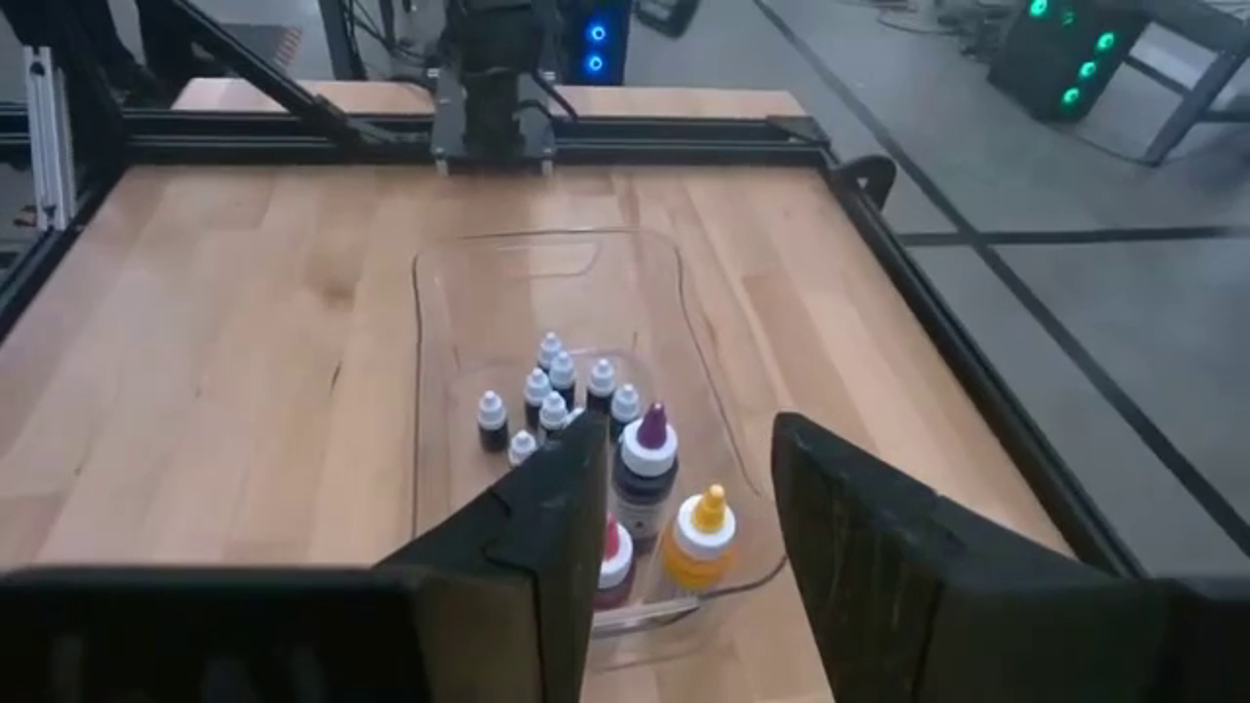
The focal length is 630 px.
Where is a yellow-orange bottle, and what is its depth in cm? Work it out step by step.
Location: (696, 549)
Edges: (666, 533), (732, 542)
Apparent size = √((732 − 666)² + (542 − 533)²) = 67 px
True size ≈ 3.1 cm
Depth = focal length × true size ÷ apparent size = 630 × 3.1 ÷ 67 = 29.1 cm
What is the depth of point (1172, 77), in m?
3.239
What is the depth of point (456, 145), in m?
0.642
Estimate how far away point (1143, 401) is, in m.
1.775
